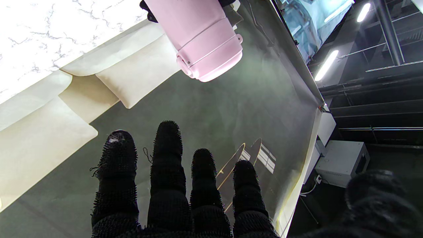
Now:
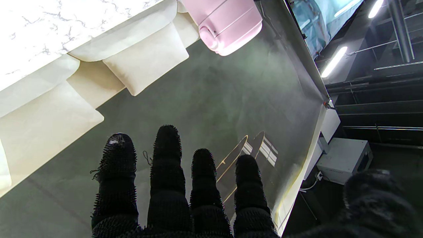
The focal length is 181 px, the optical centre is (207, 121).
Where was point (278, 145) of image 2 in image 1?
[276, 152]
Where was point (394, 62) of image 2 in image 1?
[384, 64]
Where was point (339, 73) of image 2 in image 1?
[332, 76]
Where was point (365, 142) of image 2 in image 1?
[362, 143]
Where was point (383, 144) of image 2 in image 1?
[379, 144]
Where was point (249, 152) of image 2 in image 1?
[247, 159]
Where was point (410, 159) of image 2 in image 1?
[406, 158]
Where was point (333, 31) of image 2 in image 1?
[324, 36]
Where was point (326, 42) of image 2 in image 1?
[317, 46]
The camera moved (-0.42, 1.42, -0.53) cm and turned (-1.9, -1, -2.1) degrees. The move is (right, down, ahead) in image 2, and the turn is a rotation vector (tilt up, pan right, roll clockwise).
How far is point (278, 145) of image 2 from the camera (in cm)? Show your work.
In image 1: (276, 152)
Lens distortion: small
Corrected for the turn = (276, 152) rotated by (1.9, 1, 2.1) degrees = (278, 149)
Parallax in y = 149 - 145 = 4 px, too small to triangulate
Depth ≈ 97.9 cm
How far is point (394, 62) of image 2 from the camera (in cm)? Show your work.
In image 1: (384, 64)
Lens distortion: too large to triangulate
Depth ≈ 286.0 cm
